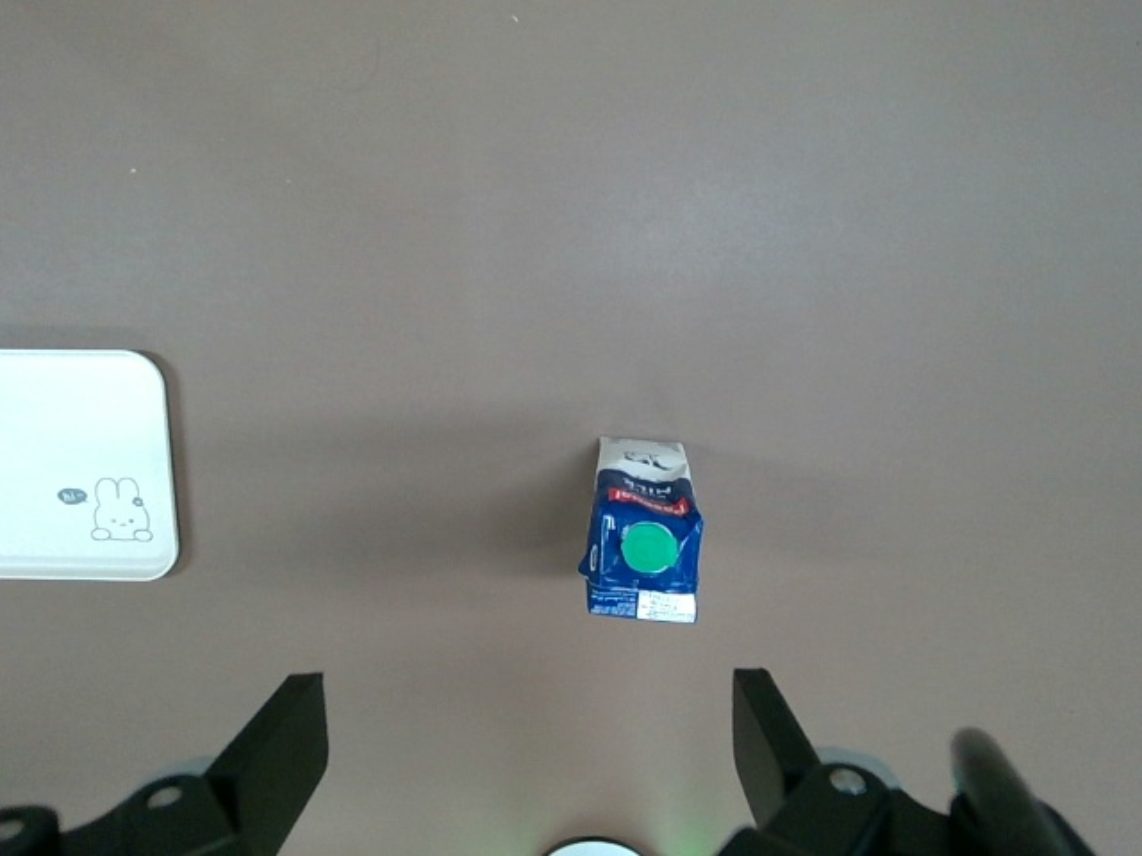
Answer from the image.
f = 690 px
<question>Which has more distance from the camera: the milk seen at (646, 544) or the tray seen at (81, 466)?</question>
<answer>tray</answer>
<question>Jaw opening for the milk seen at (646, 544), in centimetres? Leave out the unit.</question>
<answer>7.2</answer>
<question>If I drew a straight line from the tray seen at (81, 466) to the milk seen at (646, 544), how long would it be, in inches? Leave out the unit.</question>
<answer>21.8</answer>
